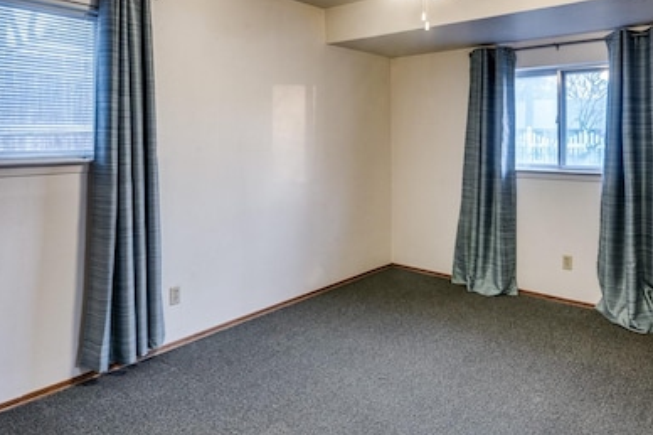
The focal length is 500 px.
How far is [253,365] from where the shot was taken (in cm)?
306

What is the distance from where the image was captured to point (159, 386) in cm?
285

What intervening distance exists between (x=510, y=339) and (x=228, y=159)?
7.30ft

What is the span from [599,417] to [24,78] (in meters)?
3.25

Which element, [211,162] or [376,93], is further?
[376,93]

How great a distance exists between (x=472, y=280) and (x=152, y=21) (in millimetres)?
3134

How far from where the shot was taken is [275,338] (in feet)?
11.2

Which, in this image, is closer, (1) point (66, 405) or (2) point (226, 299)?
(1) point (66, 405)

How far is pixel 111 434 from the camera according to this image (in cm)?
245

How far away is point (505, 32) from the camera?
350 cm

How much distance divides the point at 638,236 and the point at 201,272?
9.82 feet

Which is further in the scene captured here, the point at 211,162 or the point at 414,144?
the point at 414,144

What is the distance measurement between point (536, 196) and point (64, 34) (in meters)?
3.45

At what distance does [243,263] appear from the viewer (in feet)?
12.2

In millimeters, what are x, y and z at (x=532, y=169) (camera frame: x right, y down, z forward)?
(1700, -398, 3987)

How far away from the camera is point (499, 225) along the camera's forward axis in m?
4.06

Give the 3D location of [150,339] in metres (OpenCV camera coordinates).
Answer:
(-1.00, 0.68, 3.09)

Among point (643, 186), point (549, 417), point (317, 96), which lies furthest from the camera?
point (317, 96)

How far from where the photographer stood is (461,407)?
2.53m

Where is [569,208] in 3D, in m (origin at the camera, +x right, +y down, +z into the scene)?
(1.92, -0.08, 3.82)

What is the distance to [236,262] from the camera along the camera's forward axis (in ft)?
12.0

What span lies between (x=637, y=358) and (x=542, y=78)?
2.18 meters

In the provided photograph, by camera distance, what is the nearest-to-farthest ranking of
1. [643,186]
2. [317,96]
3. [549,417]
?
[549,417]
[643,186]
[317,96]
